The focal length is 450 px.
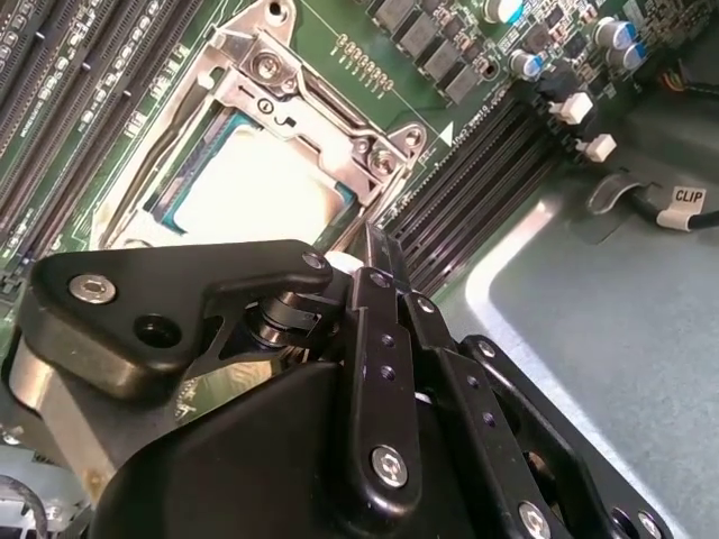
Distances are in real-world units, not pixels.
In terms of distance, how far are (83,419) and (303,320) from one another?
5.2 centimetres

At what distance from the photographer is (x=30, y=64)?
0.107 m

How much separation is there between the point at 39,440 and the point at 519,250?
6.50 inches

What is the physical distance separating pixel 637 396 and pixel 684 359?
0.64 inches

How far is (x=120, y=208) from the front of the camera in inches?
5.16

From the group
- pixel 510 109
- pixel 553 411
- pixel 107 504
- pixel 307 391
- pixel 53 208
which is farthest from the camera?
pixel 510 109

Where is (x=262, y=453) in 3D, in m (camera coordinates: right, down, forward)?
(-0.014, 0.026, 0.063)

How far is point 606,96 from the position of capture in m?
0.159

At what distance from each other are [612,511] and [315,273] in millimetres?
75

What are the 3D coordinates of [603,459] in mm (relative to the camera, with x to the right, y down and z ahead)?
(52, 40, 93)

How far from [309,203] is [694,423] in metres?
0.124

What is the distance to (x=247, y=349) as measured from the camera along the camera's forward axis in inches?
3.96

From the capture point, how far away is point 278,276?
0.316ft

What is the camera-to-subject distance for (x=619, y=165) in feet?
0.533

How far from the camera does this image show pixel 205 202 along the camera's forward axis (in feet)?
0.436

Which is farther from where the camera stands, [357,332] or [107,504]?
[357,332]

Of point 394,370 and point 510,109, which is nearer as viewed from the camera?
point 394,370

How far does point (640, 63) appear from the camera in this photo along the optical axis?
0.485ft

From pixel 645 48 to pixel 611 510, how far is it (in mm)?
148

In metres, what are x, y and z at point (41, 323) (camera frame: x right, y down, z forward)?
(-0.045, 0.008, 0.062)

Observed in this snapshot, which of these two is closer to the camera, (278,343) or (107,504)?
(107,504)

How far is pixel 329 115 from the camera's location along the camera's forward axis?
0.131m

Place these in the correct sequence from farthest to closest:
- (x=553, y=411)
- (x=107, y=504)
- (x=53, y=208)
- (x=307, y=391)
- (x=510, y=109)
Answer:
(x=510, y=109) → (x=53, y=208) → (x=553, y=411) → (x=307, y=391) → (x=107, y=504)
